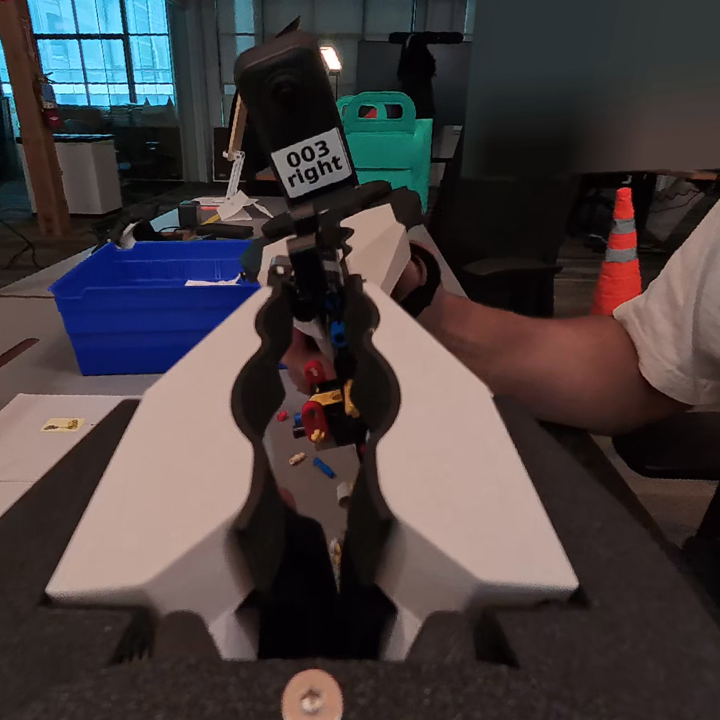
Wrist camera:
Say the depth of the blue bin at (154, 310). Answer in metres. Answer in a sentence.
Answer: It's 0.502 m away.
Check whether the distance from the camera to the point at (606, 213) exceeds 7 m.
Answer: no
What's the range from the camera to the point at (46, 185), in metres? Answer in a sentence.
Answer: It's roughly 3.953 m from the lens.
